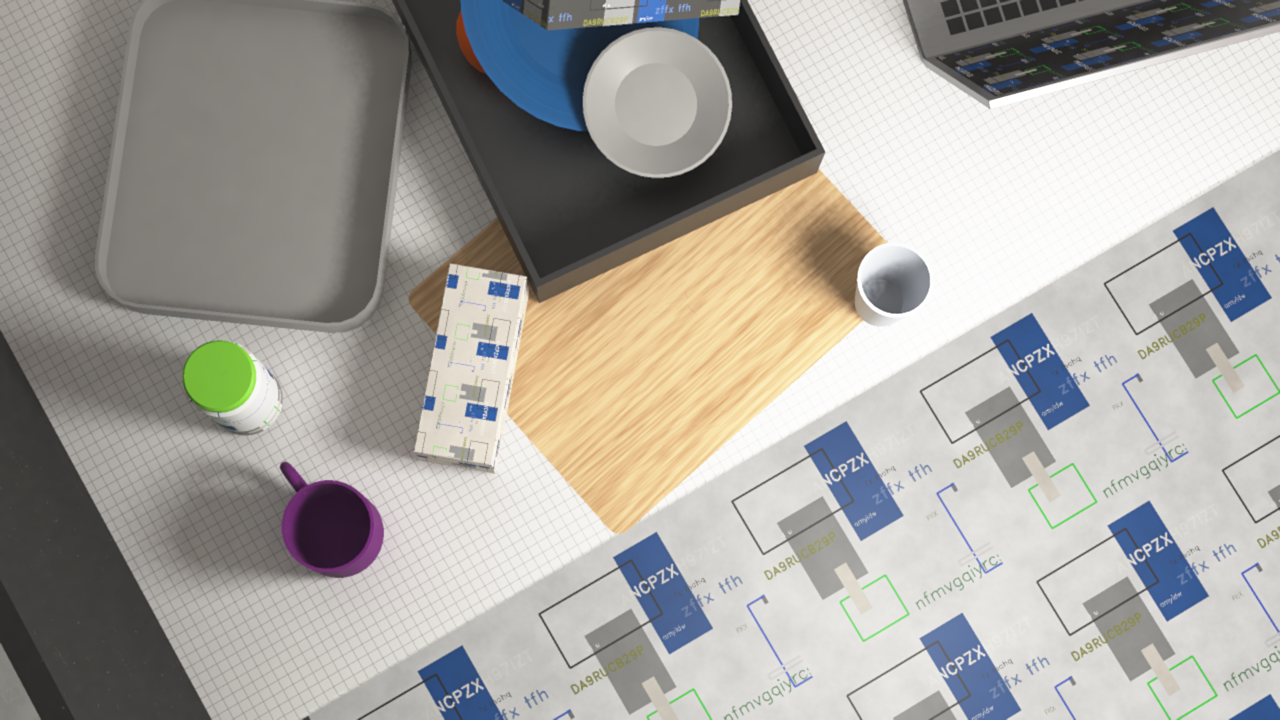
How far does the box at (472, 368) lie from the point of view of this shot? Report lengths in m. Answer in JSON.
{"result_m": 1.82}
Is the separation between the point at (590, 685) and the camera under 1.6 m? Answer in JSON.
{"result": false}
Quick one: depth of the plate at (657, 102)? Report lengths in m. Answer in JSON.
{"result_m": 1.88}
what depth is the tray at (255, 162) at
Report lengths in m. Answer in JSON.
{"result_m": 1.92}
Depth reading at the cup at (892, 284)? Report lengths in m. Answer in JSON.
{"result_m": 1.91}
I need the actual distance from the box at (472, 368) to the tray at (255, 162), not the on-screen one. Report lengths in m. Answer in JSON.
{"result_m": 0.31}
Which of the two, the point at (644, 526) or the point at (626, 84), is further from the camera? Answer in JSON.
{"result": "point at (644, 526)"}
